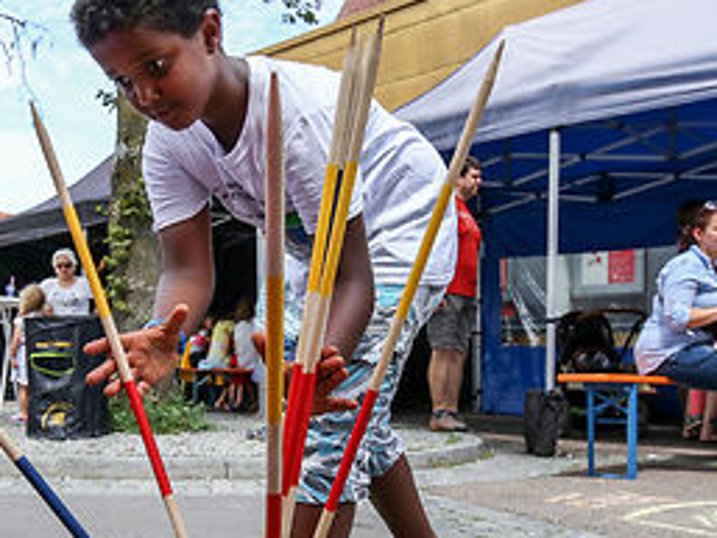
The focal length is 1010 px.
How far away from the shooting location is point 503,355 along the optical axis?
36.6ft

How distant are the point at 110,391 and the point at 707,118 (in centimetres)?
790

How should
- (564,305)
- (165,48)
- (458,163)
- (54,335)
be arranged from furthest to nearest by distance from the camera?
1. (564,305)
2. (54,335)
3. (165,48)
4. (458,163)

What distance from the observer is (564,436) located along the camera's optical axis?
28.3 feet

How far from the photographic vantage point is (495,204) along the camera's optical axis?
37.0ft

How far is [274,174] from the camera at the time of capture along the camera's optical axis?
141 cm

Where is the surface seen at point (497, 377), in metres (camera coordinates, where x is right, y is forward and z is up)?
(1.48, 11.17, -1.19)

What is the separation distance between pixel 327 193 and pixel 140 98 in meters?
0.58

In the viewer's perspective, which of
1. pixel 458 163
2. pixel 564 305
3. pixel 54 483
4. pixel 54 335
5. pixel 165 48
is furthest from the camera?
pixel 564 305

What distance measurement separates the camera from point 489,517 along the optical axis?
15.0ft

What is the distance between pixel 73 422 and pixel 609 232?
602 centimetres

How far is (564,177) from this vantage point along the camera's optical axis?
1049 cm

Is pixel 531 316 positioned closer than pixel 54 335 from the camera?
No

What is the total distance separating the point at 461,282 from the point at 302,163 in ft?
19.4

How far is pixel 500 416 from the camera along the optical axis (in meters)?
10.9

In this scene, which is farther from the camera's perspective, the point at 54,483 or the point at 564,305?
the point at 564,305

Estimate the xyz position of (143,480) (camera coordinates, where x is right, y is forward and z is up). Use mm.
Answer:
(-1223, 5602, -1206)

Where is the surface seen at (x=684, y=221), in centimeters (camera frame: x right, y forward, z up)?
(242, 800, 33)

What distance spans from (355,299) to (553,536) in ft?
8.39

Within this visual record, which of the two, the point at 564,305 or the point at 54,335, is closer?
the point at 54,335

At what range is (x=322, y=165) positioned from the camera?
2107mm

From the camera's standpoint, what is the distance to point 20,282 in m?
14.9

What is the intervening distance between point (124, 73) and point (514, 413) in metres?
9.51
